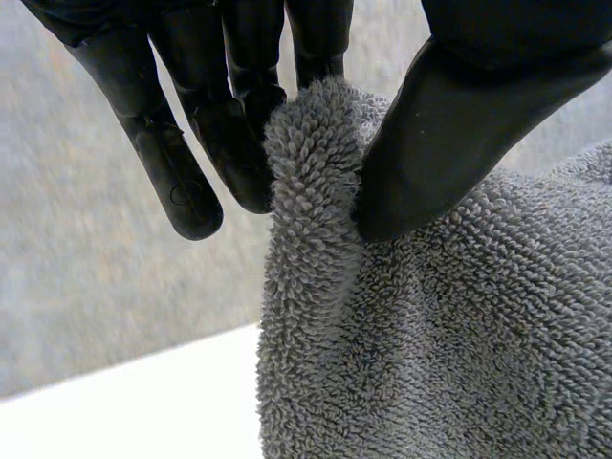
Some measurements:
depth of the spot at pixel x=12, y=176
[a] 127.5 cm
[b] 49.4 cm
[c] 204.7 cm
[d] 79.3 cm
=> b
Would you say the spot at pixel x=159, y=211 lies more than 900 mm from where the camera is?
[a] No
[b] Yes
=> a
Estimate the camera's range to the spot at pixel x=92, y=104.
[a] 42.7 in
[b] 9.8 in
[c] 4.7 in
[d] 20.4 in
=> d
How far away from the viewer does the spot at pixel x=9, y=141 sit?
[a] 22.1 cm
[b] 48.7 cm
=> b
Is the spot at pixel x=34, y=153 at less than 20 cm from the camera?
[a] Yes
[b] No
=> b
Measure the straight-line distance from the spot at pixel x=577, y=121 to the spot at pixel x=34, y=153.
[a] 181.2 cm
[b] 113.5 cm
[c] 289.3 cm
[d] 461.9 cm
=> b
